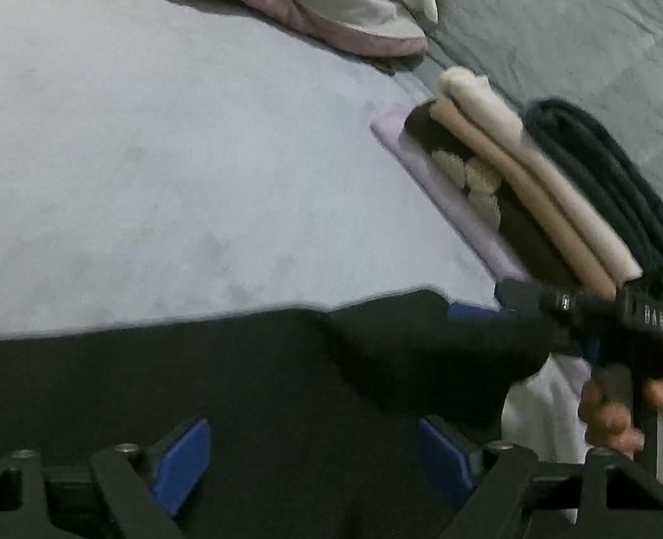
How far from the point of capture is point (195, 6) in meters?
0.466

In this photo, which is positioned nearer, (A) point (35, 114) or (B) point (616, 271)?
(A) point (35, 114)

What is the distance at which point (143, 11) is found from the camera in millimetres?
397

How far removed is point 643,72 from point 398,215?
0.554 meters

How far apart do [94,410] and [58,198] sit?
4.97 inches

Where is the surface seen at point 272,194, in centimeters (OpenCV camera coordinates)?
(-4.2, -5.4, 33.4)

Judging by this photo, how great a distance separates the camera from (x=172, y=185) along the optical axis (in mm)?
278

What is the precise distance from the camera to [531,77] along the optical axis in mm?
692

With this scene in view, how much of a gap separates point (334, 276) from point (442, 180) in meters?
0.246

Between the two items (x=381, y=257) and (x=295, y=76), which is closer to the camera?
(x=381, y=257)

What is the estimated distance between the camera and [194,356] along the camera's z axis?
0.204 m

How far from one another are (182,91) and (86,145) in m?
0.120

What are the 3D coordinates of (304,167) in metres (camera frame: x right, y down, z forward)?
(-0.022, -0.084, 0.383)

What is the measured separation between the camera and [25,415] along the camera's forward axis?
13.2 cm

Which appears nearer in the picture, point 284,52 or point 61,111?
point 61,111

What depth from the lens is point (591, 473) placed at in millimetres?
80

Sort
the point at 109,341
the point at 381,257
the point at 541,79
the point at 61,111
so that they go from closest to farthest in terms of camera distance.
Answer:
the point at 109,341 < the point at 61,111 < the point at 381,257 < the point at 541,79

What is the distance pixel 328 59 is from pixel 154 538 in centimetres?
62.8

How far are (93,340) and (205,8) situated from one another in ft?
1.469

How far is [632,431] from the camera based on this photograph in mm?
247

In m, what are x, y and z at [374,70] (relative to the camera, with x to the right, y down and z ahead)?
(0.067, -0.308, 0.685)

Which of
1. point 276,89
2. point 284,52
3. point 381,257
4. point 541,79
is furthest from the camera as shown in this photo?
point 541,79

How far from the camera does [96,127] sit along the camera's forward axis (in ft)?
0.877
